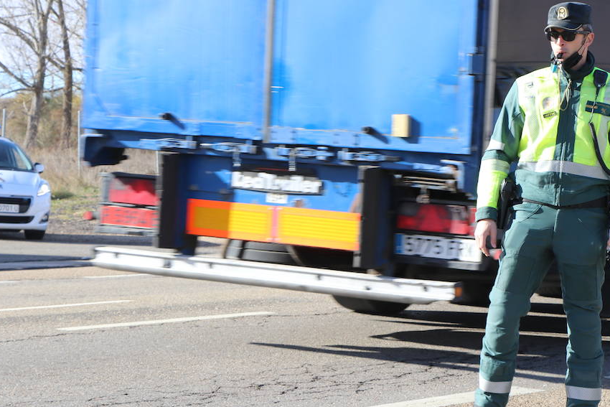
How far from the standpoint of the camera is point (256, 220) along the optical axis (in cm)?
1610

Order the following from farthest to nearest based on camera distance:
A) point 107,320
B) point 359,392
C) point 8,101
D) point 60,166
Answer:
point 8,101
point 60,166
point 107,320
point 359,392

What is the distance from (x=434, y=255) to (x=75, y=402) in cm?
297

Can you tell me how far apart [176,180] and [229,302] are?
16.2 ft

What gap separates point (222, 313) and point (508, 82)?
6102 millimetres

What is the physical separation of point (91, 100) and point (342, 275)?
330cm

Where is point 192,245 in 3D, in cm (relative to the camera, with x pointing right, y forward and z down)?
(-75, 1677, 28)

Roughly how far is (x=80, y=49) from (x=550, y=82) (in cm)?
6313

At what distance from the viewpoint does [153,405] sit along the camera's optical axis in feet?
41.4

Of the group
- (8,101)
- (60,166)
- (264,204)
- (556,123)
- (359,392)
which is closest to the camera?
(556,123)

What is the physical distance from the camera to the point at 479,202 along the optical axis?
1151cm

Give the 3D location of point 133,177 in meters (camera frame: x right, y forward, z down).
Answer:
(-1.16, 17.06, -0.17)

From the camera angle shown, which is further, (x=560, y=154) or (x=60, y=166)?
(x=60, y=166)

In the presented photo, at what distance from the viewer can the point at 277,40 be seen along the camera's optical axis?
1570 centimetres

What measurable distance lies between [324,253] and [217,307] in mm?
4095

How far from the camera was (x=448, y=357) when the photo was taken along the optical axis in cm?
1620

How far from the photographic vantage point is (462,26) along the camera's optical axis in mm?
14177

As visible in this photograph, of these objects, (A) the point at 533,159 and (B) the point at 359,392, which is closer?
(A) the point at 533,159

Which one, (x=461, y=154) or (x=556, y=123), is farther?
(x=461, y=154)

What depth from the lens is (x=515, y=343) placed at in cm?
1139

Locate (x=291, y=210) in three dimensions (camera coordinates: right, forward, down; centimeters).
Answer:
(-8, 1580, 4)

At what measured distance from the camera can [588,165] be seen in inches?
440

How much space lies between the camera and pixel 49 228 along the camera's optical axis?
4022cm
